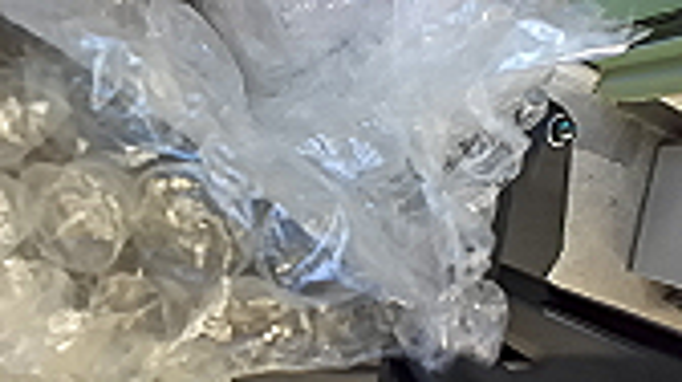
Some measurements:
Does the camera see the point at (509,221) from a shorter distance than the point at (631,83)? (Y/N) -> Y
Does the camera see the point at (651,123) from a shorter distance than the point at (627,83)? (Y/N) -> N
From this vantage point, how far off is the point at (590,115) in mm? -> 1055
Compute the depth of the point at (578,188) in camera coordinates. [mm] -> 1071
